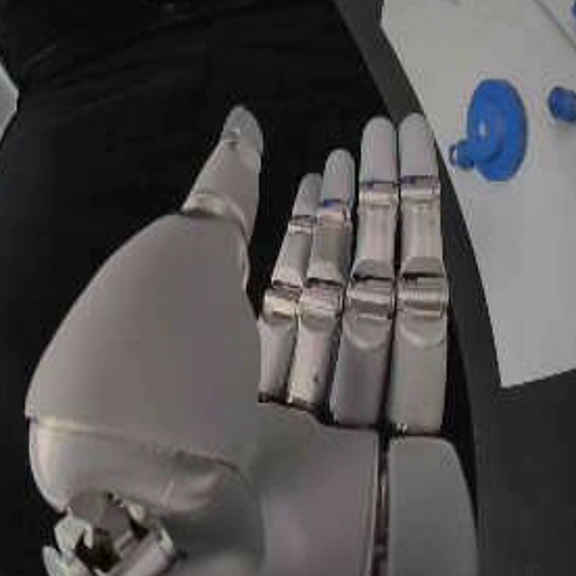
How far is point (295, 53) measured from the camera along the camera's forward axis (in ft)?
2.774

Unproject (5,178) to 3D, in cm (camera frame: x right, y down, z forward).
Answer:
(-129.3, -36.8, 80.6)

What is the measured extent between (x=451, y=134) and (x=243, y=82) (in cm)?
78.7

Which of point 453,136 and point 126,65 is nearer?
point 453,136

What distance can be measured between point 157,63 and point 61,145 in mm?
495

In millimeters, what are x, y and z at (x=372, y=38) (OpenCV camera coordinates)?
(141, -284, 343)

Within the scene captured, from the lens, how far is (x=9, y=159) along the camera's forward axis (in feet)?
2.740

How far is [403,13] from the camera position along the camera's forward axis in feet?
0.842

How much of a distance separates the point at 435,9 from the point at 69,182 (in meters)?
1.085

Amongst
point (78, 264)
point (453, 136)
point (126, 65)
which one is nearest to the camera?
point (453, 136)

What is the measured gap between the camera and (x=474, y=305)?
0.839 feet

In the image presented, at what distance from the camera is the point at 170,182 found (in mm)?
729

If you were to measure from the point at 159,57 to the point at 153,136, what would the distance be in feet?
1.279

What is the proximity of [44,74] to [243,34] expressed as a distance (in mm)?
1158

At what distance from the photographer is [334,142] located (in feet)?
2.400

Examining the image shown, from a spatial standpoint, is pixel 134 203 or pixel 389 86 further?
pixel 134 203

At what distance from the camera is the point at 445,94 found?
23.2 centimetres

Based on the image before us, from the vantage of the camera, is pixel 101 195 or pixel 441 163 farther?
pixel 101 195

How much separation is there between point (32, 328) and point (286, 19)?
129.1 centimetres

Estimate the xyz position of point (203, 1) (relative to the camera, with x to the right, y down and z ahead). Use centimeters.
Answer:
(-32.4, -100.0, 91.3)

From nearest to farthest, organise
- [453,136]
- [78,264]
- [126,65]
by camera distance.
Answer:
[453,136], [78,264], [126,65]

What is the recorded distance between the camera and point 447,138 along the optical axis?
246mm

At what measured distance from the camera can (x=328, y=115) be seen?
762 millimetres
